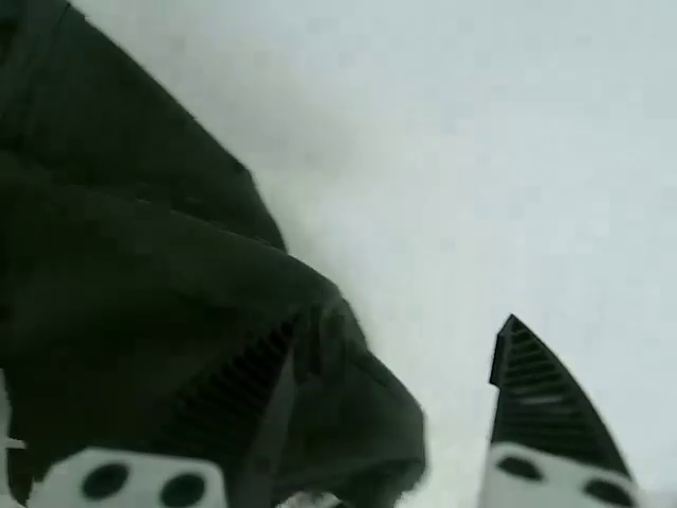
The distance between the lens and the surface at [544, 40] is 9 inches.
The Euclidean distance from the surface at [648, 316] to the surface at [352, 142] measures 6 inches.
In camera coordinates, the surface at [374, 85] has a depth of 9 inches.
